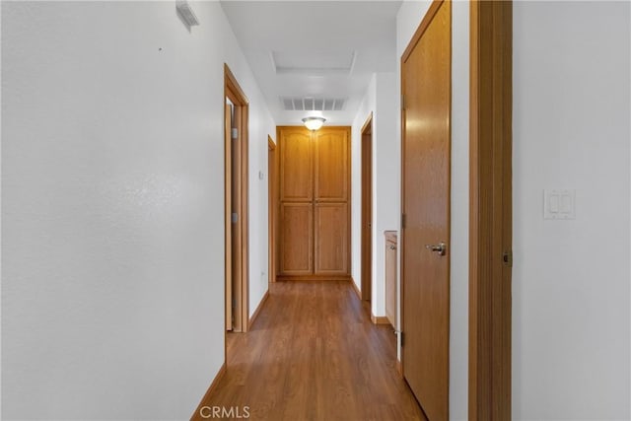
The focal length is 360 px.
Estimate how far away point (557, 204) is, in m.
1.30
